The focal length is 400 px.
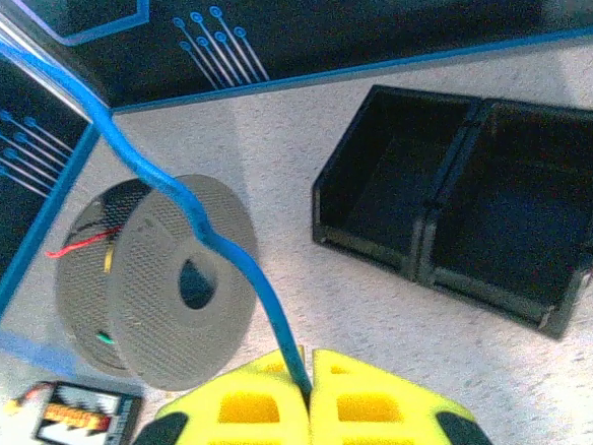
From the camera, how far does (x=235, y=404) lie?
7.2 cm

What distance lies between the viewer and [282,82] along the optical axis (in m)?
0.65

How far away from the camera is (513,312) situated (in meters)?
0.31

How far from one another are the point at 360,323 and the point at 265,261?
5.67 inches

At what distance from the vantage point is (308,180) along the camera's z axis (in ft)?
1.69

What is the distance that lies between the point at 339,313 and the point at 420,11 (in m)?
0.39

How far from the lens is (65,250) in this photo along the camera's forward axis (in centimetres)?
32.2

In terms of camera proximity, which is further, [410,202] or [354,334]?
[410,202]

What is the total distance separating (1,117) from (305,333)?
0.69m

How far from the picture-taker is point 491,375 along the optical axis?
1.075ft

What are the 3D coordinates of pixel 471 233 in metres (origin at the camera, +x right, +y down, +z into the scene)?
(0.173, 0.011, 0.387)

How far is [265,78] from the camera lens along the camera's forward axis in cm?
67.0

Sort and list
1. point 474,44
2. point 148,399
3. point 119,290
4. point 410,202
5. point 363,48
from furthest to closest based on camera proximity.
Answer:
point 363,48 → point 474,44 → point 148,399 → point 410,202 → point 119,290

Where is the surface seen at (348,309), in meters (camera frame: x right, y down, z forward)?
(0.054, 0.089, 0.409)

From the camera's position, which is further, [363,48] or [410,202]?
[363,48]

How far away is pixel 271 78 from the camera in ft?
2.19

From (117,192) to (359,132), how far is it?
0.819 feet

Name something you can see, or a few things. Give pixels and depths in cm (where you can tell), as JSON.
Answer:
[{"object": "grey spool", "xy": [172, 278], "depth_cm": 34.6}, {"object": "blue cable", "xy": [192, 217]}]
